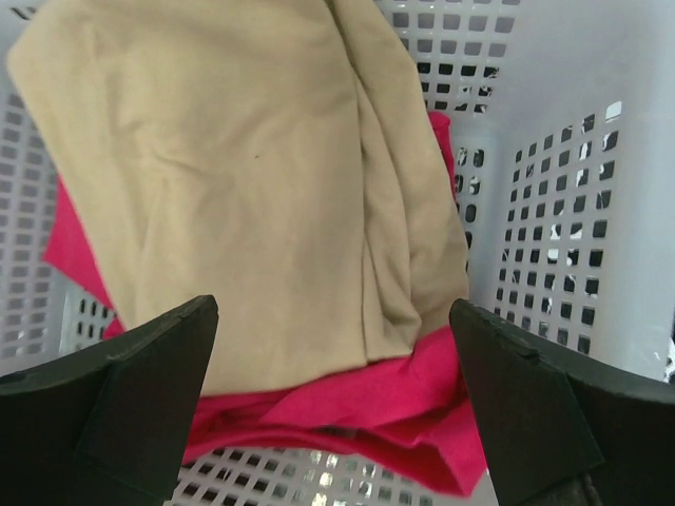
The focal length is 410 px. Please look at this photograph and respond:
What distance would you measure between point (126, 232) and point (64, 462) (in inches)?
7.11

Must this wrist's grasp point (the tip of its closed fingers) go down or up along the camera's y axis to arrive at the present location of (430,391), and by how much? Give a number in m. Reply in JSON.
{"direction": "down", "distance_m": 0.044}

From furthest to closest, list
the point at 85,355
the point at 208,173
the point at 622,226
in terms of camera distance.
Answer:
the point at 208,173
the point at 622,226
the point at 85,355

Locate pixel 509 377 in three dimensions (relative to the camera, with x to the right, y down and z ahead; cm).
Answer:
(4.3, 3.0, 10.3)

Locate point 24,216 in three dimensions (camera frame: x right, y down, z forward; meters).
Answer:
(-0.200, -0.026, 0.259)

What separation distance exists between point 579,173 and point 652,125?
0.097 feet

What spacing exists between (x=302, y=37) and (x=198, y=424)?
0.657 feet

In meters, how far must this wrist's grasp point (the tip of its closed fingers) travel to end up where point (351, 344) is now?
0.056

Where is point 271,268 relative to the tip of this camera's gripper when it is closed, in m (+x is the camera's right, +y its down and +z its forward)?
(-0.032, -0.014, 0.058)

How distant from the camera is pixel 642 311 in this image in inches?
4.97

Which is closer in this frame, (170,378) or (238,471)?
(170,378)

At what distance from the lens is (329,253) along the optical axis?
202 mm

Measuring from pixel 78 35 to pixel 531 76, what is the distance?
203 mm

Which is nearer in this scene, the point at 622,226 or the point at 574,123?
the point at 622,226

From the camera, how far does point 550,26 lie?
0.150 m

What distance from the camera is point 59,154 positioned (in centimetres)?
22.9

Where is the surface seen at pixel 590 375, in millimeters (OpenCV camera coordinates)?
(49, 23, 80)

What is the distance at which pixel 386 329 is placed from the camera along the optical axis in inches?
7.78

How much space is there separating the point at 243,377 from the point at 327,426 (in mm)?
52

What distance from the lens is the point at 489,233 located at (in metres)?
0.231

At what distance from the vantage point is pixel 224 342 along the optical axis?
8.47 inches

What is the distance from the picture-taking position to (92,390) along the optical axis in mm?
75

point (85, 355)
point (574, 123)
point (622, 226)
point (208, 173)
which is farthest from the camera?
point (208, 173)

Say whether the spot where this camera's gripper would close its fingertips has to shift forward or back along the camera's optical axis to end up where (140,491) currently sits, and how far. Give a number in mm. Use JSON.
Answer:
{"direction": "back", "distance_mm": 55}

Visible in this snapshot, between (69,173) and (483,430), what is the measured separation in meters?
0.246

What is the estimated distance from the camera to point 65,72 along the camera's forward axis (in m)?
0.199

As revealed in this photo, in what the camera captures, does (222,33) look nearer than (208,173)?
Yes
